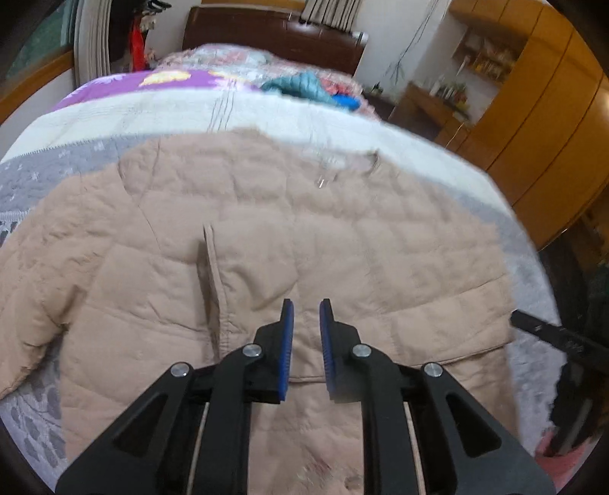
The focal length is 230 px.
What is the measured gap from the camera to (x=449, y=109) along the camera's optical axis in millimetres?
1630

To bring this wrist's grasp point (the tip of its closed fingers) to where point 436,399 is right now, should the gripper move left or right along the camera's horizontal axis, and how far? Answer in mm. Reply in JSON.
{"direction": "right", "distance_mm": 37}

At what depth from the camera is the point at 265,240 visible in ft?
0.648

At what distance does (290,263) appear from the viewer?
0.195 meters

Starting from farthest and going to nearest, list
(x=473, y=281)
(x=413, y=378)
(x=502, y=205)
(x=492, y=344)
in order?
(x=502, y=205)
(x=473, y=281)
(x=492, y=344)
(x=413, y=378)

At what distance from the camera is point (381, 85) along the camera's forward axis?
6.791 feet

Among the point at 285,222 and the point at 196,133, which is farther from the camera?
the point at 196,133

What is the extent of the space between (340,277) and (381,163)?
0.212 meters

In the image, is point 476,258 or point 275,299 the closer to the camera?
point 275,299

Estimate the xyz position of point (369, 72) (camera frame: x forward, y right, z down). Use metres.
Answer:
(1.938, 0.681, -1.961)

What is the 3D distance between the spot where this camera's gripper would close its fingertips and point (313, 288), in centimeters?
5.9

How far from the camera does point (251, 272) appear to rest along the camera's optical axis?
6.78 inches

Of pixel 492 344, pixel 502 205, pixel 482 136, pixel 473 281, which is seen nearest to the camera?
pixel 492 344

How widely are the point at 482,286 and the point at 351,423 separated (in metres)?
0.256

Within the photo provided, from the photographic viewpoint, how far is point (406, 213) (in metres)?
0.286

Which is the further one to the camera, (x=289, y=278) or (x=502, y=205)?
(x=502, y=205)

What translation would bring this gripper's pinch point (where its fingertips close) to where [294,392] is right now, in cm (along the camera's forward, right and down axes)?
(1.0, -0.9, 6.2)

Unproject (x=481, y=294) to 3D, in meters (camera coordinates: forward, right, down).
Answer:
(0.247, 0.235, 0.058)

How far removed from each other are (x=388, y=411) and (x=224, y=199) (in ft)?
0.697

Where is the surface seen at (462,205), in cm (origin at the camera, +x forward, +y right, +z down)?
(39.3, 31.6, -9.3)

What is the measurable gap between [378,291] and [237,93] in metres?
0.468

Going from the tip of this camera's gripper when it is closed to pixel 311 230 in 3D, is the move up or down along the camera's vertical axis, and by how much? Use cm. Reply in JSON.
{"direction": "up", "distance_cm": 5.5}

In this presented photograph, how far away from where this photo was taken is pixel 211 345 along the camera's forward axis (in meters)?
0.140

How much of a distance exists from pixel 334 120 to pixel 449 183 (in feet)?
0.928

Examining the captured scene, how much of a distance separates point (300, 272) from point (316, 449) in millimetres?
142

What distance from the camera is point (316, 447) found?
0.120m

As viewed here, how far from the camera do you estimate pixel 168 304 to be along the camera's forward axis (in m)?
0.143
